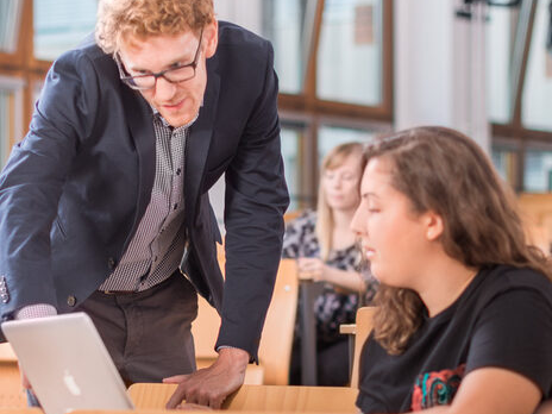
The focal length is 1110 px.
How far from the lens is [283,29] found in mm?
8267

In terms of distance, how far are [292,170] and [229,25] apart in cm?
598

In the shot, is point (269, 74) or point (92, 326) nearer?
point (92, 326)

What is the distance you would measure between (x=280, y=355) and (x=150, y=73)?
6.67ft

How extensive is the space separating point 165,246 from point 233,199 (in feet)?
0.59

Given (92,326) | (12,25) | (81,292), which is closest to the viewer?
(92,326)

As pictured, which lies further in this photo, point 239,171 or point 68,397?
point 239,171

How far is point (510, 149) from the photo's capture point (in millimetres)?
11008

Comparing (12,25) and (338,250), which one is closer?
(338,250)

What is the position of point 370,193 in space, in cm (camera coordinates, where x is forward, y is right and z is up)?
(196, 17, 2)

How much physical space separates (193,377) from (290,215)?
14.1 feet

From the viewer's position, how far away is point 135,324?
2.32m

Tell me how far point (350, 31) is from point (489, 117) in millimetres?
2203

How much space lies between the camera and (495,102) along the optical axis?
10780mm

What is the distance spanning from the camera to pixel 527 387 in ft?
5.71

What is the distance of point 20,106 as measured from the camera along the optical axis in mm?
6506

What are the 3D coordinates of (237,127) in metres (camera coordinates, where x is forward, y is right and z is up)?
(2.28, -0.08, 0.16)

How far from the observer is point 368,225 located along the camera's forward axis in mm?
1958

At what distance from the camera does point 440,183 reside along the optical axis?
1.92 metres

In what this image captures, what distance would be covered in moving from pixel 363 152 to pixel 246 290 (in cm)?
44

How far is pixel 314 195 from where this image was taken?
8.39 m

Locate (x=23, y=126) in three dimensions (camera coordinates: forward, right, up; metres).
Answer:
(6.56, -1.48, 0.47)

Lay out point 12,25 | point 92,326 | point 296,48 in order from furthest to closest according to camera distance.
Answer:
point 296,48
point 12,25
point 92,326
